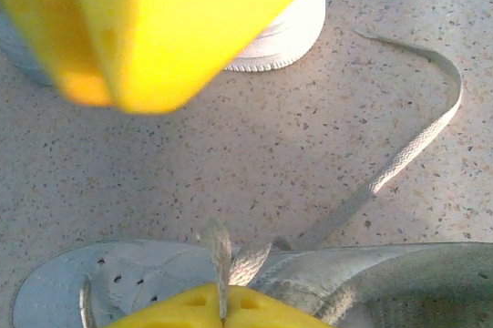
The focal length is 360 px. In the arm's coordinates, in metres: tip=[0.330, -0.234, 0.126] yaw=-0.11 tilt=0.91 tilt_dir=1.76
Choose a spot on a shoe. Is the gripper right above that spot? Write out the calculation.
Shoe: pixel (429, 304)
Going straight down, the gripper lands at: (298, 313)
Gap right in the picture ≈ 0.061 m
Gap up in the picture ≈ 0.004 m
Picture right, in the arm's axes = (cos(yaw), sin(yaw)) = (cos(-0.11), sin(-0.11)) = (0.994, -0.110)
Picture up, in the arm's axes = (-sin(yaw), cos(yaw)) = (0.110, 0.994)
Move = gap right × picture right + gap up × picture up = 0.061 × (0.994, -0.110) + 0.004 × (0.110, 0.994) = (0.061, -0.003) m
New position = tip + move = (0.330, -0.234) + (0.061, -0.003) = (0.391, -0.237) m
Length of the move = √(0.061² + (-0.003)²) = 0.061 m
Lined up (within 0.02 m)? 0.061 ≥ 0.02, so no
